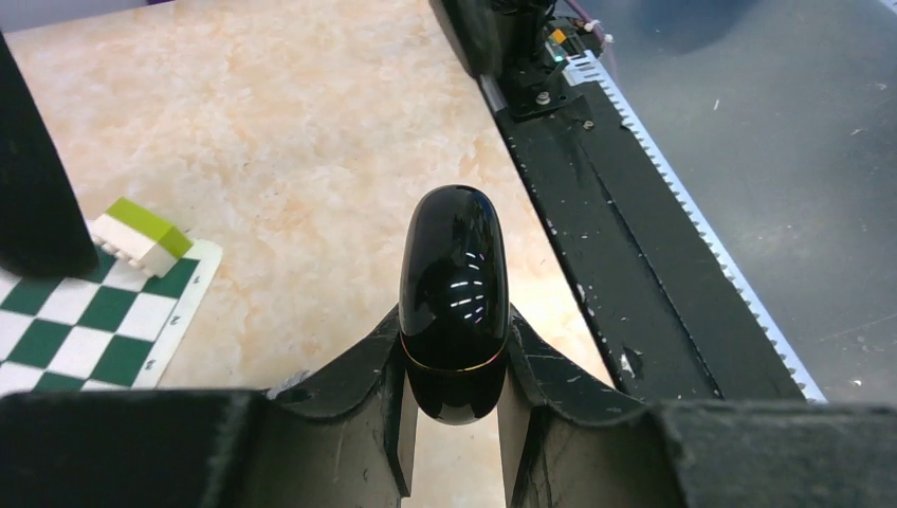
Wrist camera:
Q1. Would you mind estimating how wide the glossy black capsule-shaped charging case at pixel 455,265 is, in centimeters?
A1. 2.3 cm

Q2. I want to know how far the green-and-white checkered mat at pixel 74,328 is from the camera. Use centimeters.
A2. 36.4 cm

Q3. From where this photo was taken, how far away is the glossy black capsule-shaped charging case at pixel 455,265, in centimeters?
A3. 9.3 cm

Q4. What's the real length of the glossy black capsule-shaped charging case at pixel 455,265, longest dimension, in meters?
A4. 0.055 m

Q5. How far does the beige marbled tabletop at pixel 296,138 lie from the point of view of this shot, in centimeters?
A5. 46.0 cm

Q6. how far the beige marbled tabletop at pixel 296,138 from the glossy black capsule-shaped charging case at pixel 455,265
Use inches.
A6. 16.4 in

